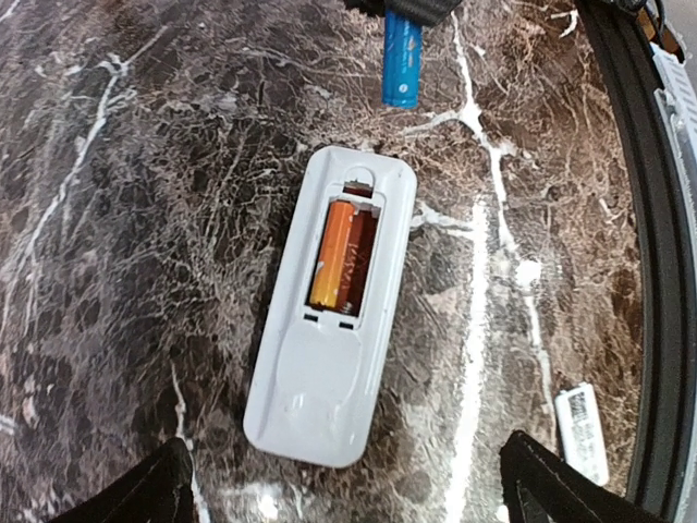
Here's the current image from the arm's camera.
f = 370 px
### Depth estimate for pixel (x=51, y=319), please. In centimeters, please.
15.4cm

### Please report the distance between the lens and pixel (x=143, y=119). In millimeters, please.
183mm

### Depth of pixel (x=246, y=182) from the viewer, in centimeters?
17.4cm

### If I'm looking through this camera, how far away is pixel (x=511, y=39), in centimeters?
20.4cm

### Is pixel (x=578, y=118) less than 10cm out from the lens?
No

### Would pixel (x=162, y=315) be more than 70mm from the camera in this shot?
Yes

